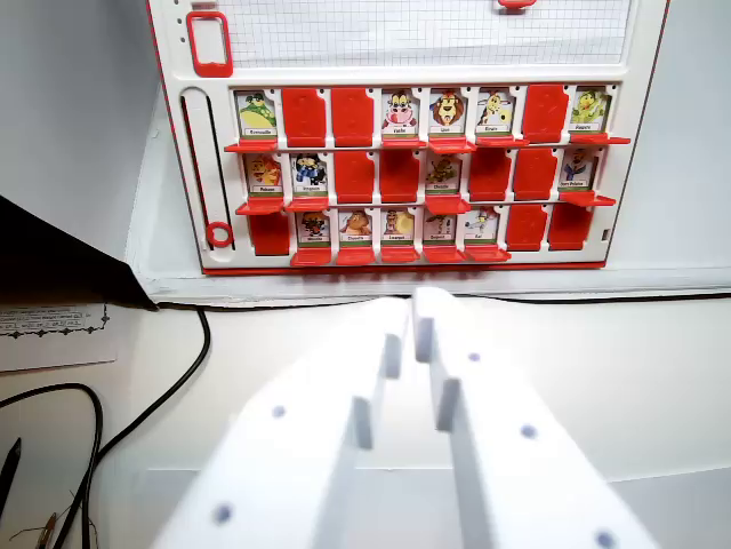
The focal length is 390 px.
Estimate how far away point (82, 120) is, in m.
0.252
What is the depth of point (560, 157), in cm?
27.6
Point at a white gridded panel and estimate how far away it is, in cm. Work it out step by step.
Pixel: (422, 28)
Endpoints: (230, 33), (624, 33)
Size in pixels = 624 − 230 = 394 px
Real size ≈ 24.4 cm
Depth = focal length × real size ÷ size in pixels = 390 × 24.4 ÷ 394 = 24.2 cm
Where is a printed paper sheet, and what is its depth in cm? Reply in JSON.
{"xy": [51, 332], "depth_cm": 29.6}
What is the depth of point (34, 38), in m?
0.208
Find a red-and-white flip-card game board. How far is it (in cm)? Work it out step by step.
Pixel: (183, 137)
Endpoints: (175, 137), (637, 137)
Size in pixels = 637 − 175 = 462 px
Real size ≈ 30.9 cm
Depth = focal length × real size ÷ size in pixels = 390 × 30.9 ÷ 462 = 26.1 cm
